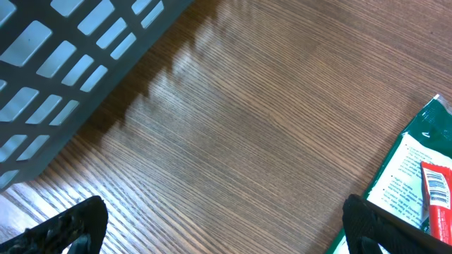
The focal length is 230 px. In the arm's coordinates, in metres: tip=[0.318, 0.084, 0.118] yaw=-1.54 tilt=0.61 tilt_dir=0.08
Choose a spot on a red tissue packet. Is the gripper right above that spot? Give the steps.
Red tissue packet: pixel (436, 179)
Going straight down, the gripper lands at: (230, 183)
Offset right in the picture ≈ 0.178 m
Offset up in the picture ≈ 0.007 m
Picture right, in the arm's axes = (cos(yaw), sin(yaw)) = (cos(-1.54), sin(-1.54)) = (0.031, -1.000)
Picture up, in the arm's axes = (-sin(yaw), cos(yaw)) = (1.000, 0.031)
Move = offset right * picture right + offset up * picture up = 0.178 * (0.031, -1.000) + 0.007 * (1.000, 0.031) = (0.013, -0.178) m
New position = tip + move = (0.318, 0.084) + (0.013, -0.178) = (0.331, -0.094) m
Distance to move = sqrt(0.013^2 + (-0.178)^2) = 0.178 m
Lined up (within 0.02 m)? 0.178 >= 0.02, so no
